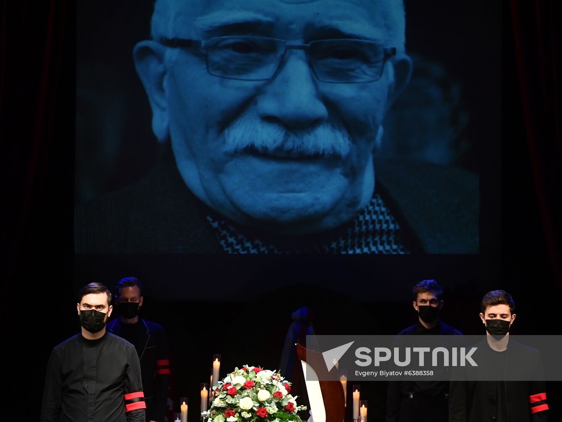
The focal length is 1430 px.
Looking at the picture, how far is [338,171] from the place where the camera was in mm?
11561

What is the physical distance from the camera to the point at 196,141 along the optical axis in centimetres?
1158

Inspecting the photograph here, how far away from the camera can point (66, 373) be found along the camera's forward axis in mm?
6531

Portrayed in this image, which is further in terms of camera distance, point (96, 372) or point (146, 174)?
point (146, 174)

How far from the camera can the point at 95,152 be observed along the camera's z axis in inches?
452

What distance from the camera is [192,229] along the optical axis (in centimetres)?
1149

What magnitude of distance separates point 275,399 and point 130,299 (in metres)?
3.35

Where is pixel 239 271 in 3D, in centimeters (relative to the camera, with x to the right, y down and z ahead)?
(-34, 48, 1149)

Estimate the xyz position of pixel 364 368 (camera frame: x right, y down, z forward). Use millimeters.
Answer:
(658, 1235, 11209)

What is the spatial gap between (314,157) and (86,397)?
5.35 metres

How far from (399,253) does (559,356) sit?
151cm

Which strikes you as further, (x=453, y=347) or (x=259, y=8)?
(x=259, y=8)

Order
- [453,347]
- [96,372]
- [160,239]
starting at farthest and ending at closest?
1. [160,239]
2. [453,347]
3. [96,372]

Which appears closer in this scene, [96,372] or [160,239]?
[96,372]

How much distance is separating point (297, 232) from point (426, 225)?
1040mm

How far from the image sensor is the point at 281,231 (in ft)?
37.7

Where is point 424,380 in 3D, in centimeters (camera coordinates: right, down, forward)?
(84, 99, 842)

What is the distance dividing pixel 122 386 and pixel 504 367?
5.83 feet

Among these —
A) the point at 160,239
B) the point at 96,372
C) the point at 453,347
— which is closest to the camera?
the point at 96,372

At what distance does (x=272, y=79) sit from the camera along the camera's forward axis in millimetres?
11469

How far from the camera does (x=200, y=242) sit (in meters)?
11.5

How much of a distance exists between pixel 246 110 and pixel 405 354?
11.2 feet

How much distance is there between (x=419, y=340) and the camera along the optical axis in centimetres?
875
